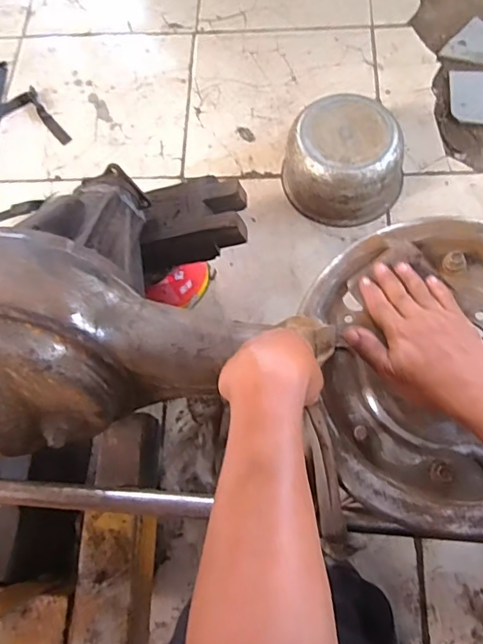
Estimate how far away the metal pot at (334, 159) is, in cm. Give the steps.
Opposite edges: (342, 93), (342, 227)
Actual size ≈ 24.8 cm
Apparent size = 227 − 93 = 134 px
Focal length ≈ 490 px
Depth = focal length × actual size ÷ apparent size = 490 × 24.8 ÷ 134 = 90.7 cm
